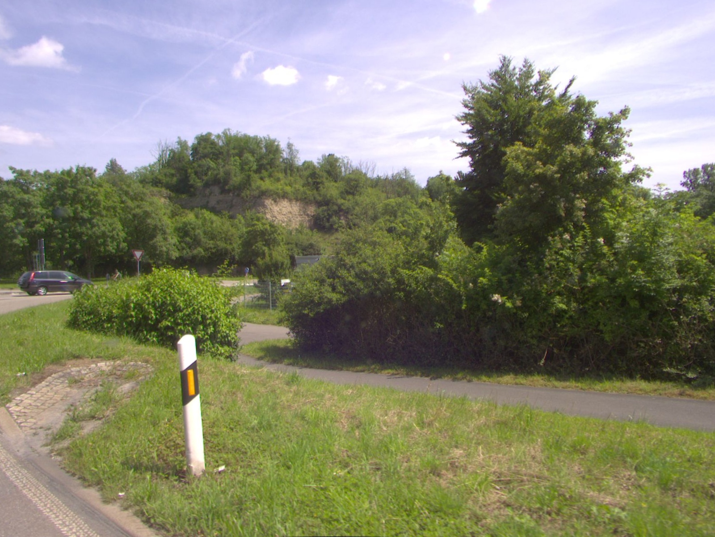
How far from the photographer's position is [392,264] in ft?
45.8

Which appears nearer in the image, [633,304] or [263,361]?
[633,304]

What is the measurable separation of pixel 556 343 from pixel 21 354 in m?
11.0

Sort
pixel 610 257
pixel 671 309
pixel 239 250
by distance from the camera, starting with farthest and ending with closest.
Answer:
pixel 239 250 > pixel 610 257 > pixel 671 309

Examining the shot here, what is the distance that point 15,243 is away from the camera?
4633 centimetres

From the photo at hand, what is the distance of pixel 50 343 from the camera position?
740cm

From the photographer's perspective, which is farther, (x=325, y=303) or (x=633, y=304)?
(x=325, y=303)

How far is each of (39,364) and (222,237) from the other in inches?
2947

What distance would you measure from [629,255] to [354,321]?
25.6ft

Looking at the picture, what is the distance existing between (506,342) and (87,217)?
49.3 m

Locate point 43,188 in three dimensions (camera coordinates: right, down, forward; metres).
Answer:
(-36.42, -8.95, 49.08)

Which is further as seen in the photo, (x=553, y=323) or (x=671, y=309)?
(x=553, y=323)

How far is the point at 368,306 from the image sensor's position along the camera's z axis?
14.3m

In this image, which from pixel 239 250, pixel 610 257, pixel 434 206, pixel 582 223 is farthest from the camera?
pixel 239 250

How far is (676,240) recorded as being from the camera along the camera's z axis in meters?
10.1

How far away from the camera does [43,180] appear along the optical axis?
48024 millimetres

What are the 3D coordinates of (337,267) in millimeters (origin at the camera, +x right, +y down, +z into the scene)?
(-816, -27, 17212)

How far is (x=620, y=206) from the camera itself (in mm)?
12241

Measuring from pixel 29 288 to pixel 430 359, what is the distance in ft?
98.0

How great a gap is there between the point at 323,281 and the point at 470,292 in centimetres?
600

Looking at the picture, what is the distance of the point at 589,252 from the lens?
11602mm

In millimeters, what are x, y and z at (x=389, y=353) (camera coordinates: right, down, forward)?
(972, 2510, 13506)

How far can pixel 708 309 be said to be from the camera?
30.9 feet
